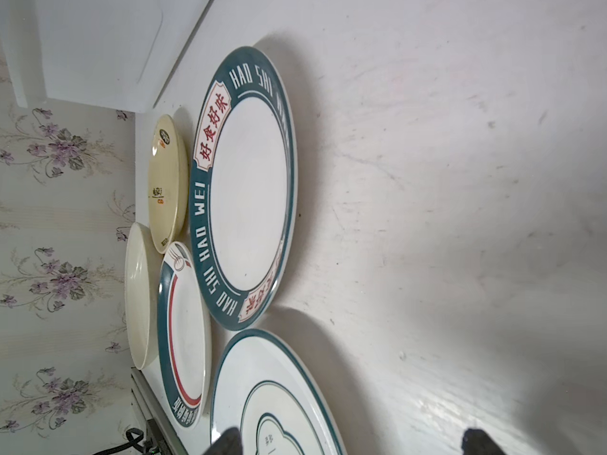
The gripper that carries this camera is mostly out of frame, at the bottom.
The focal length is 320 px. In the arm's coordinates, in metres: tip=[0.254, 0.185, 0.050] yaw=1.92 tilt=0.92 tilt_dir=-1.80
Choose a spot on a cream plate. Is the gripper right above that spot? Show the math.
Cream plate: at (167, 180)
Going straight down, the gripper lands at: (435, 400)
Error right in the picture ≈ -0.403 m
Error up in the picture ≈ 0.148 m
Picture right, in the arm's axes = (cos(yaw), sin(yaw)) = (cos(1.92), sin(1.92)) = (-0.342, 0.940)
Picture up, in the arm's axes = (-sin(yaw), cos(yaw)) = (-0.940, -0.342)
Move = error right × picture right + error up × picture up = -0.403 × (-0.342, 0.940) + 0.148 × (-0.940, -0.342) = (-0.001, -0.429) m
Goal = tip + move = (0.254, 0.185) + (-0.001, -0.429) = (0.253, -0.244) m
Length of the move = √((-0.001)² + (-0.429)²) = 0.429 m
Lined up (within 0.02 m)? 0.429 ≥ 0.02, so no
